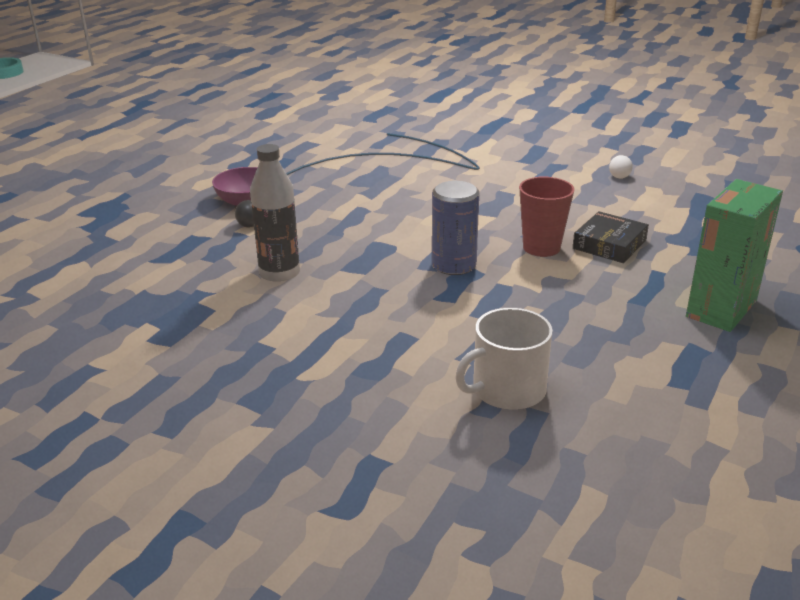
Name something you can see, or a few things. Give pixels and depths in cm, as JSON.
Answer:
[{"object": "can", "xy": [455, 227], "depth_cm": 122.2}, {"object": "mug", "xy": [509, 367], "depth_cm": 97.6}]

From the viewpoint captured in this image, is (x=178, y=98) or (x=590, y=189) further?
(x=178, y=98)

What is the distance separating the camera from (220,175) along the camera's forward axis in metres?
1.49

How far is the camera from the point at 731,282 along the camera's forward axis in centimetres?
110.4

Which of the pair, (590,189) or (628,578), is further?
(590,189)

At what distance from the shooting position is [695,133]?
1.73 m

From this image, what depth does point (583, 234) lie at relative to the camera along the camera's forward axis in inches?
51.56

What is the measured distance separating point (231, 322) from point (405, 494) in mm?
395

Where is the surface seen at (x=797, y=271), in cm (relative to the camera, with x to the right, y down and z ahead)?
(57.2, -4.1, 126.6)

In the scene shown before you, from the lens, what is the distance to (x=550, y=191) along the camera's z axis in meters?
1.32

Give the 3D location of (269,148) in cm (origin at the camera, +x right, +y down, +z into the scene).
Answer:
(-17.5, -20.3, 118.1)

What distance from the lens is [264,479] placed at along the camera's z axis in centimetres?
91.3

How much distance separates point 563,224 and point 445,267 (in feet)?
0.62

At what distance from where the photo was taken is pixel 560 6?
8.550 ft

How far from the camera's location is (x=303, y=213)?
144.4 centimetres

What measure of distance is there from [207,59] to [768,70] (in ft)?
4.43

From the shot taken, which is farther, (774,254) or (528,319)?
(774,254)

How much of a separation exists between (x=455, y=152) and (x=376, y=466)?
860 millimetres
